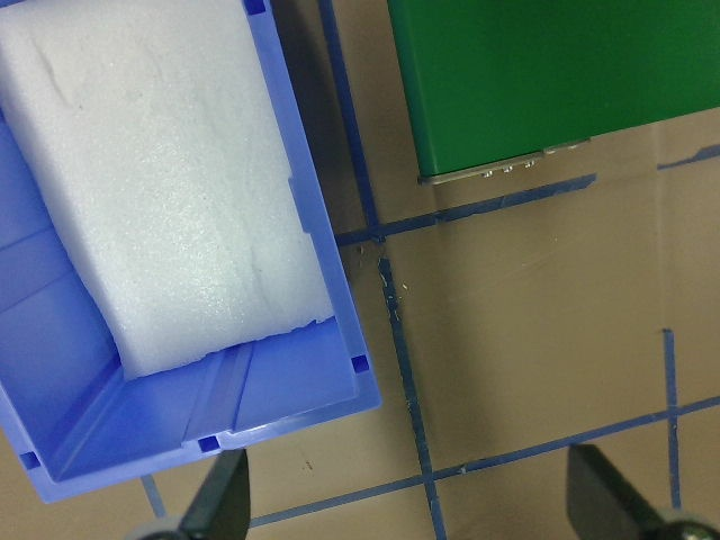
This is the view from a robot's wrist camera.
In the gripper's forward direction, the gap from the tips to the blue bin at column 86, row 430 measures 6.4 inches.
Centering the tool tip on the blue bin calls for a sideways translation of 7.4 inches left.
